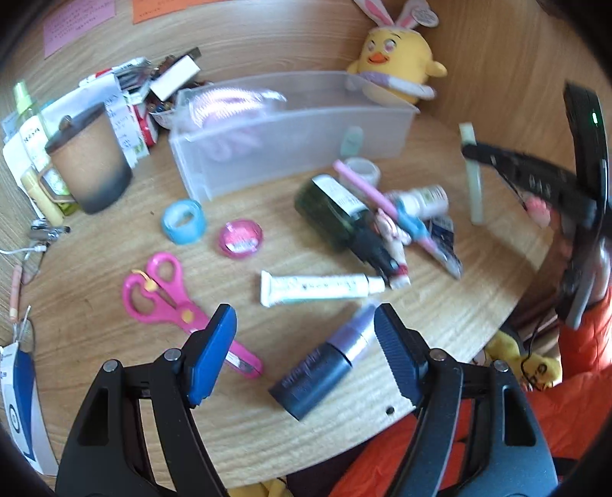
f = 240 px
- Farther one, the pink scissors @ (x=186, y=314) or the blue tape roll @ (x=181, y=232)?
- the blue tape roll
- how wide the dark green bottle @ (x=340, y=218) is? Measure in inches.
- about 1.5 inches
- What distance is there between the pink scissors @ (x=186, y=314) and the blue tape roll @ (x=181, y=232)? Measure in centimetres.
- about 7.1 centimetres
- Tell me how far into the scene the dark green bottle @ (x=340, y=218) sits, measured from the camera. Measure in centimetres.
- about 16.0 centimetres
